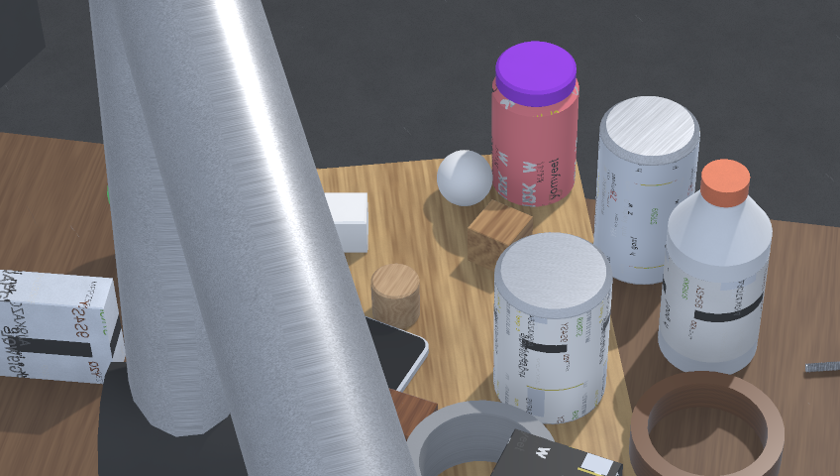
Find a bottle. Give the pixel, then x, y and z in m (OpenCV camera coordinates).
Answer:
(714, 274), at (0.186, 0.023, 1.382)

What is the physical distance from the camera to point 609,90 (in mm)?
2942

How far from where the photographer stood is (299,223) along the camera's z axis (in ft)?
3.15

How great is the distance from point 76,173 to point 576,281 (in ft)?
1.40

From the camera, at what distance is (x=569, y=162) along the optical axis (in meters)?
1.54

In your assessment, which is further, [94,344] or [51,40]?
[51,40]

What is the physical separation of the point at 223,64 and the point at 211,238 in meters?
0.09

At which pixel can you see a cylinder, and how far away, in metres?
(395, 296), 1.463 metres

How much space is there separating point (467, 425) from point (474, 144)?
4.966 ft

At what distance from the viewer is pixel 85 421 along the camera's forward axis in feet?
4.71

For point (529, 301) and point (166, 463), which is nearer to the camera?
point (166, 463)

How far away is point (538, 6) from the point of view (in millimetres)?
3067

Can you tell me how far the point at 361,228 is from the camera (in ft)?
4.98

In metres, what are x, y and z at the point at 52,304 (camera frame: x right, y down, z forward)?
(-0.236, 0.043, 1.406)

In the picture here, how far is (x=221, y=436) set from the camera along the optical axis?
1.24m

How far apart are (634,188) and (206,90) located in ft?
1.69

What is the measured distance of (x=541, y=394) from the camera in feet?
4.60

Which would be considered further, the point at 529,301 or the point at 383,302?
the point at 383,302

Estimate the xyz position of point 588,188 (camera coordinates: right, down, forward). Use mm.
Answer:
(216, -63, 2811)
